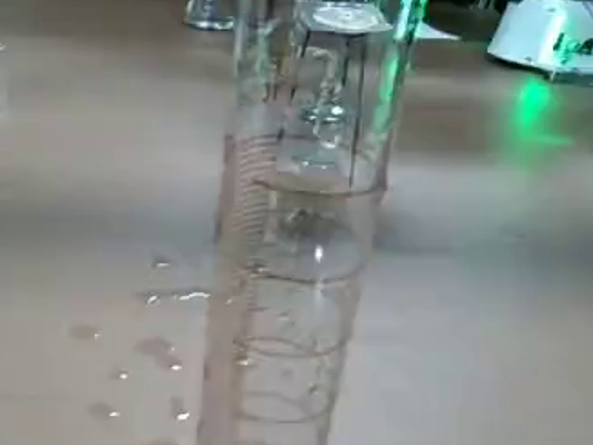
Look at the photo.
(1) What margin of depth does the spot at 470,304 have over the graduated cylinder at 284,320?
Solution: 318 millimetres
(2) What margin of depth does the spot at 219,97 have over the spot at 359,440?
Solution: 478 millimetres
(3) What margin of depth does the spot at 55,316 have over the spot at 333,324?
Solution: 236 millimetres
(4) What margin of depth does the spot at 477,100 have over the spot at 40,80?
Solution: 170 millimetres
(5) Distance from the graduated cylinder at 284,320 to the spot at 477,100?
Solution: 858 millimetres
